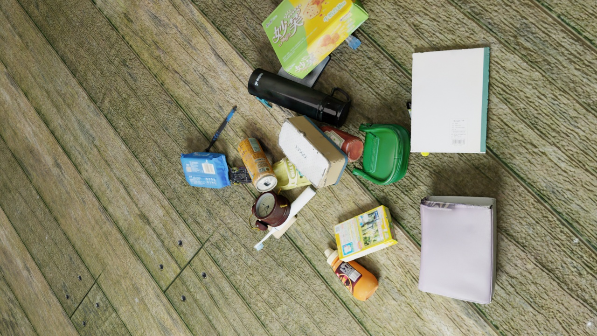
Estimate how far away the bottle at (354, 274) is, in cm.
101.6
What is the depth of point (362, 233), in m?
0.963
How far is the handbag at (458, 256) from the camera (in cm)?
86.8
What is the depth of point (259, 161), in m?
1.045
